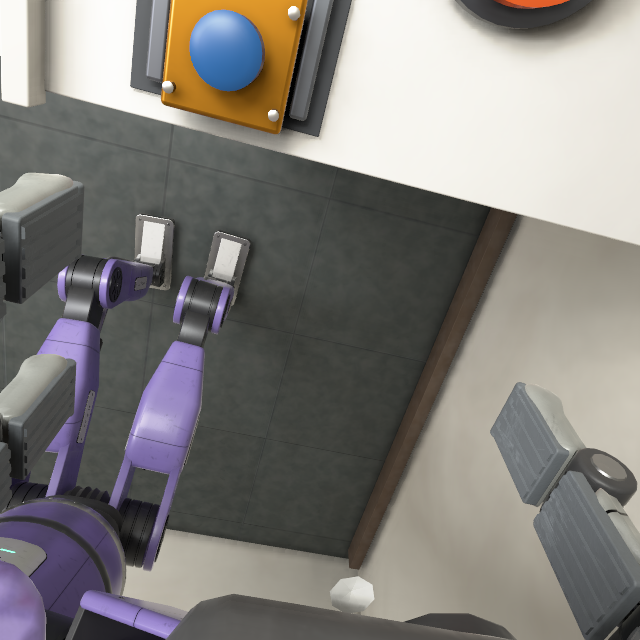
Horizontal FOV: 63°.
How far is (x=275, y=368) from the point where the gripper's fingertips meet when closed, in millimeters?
1473

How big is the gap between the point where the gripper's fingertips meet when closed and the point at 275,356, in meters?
1.449

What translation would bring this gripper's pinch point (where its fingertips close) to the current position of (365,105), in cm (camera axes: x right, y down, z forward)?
(4.1, -18.1, 25.7)

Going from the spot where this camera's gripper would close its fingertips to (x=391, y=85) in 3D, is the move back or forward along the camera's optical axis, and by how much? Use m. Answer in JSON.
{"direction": "forward", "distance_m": 0.250}

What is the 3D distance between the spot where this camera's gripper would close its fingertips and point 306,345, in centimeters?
142.4

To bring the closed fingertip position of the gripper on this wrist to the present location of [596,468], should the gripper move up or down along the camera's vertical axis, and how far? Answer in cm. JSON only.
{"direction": "down", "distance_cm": 2.4}

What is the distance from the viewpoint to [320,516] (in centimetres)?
192.6

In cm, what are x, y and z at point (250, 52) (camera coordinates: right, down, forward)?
(-4.6, -17.5, 34.1)

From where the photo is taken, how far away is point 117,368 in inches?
63.42

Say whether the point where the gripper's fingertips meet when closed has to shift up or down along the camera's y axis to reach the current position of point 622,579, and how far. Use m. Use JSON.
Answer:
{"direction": "down", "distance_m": 0.039}

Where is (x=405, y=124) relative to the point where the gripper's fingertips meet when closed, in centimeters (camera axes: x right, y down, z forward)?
(7.4, -16.9, 26.4)

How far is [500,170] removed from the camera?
435 millimetres

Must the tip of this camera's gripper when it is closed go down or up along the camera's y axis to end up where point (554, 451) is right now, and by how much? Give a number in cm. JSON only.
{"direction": "down", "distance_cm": 2.1}

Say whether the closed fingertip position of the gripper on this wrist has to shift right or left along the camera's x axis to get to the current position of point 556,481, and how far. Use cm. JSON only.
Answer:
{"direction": "right", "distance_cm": 6.9}

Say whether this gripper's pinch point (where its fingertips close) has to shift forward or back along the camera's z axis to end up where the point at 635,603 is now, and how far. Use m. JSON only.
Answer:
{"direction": "back", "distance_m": 0.052}

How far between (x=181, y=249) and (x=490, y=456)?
95.3cm

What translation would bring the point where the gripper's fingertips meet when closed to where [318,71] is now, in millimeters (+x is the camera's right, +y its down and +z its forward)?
(4, -201, 241)

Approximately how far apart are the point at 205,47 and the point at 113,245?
3.897 feet

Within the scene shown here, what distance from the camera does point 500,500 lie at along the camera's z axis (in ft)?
3.648

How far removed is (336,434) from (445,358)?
1.554 ft
